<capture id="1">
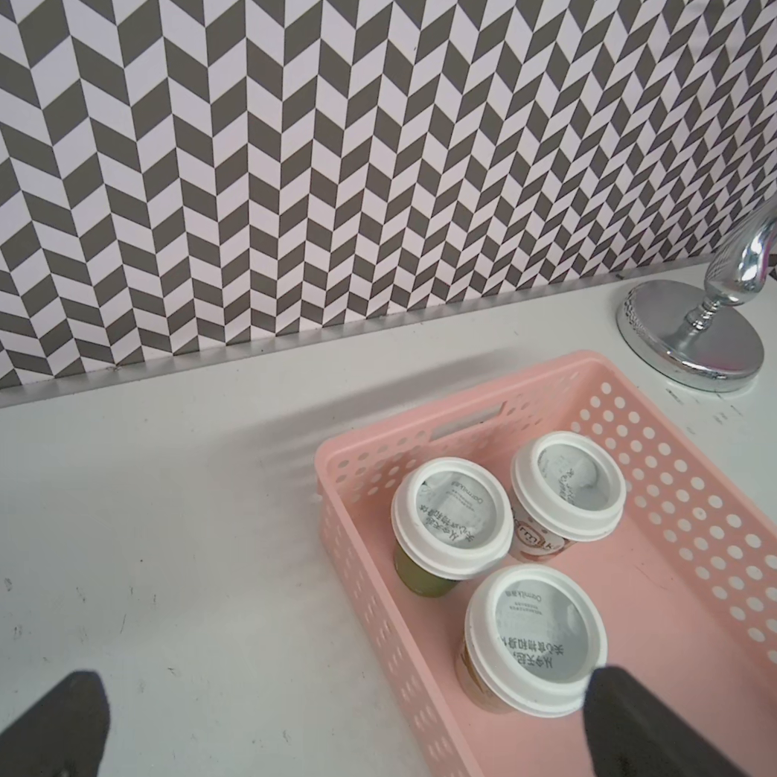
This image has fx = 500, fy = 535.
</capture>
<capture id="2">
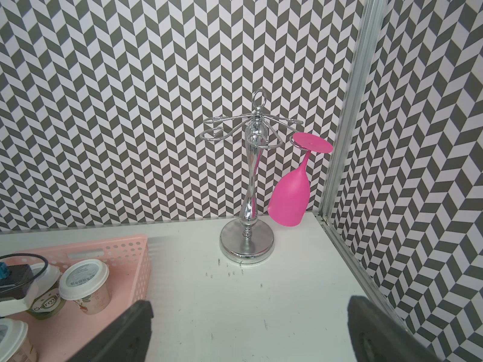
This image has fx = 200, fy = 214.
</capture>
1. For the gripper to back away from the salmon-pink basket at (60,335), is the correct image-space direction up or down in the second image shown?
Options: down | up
up
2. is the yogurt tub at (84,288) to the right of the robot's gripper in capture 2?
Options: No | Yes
No
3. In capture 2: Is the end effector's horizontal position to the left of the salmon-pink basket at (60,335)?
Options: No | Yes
No
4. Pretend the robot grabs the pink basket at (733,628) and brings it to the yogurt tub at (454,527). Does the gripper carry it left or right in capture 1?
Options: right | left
left
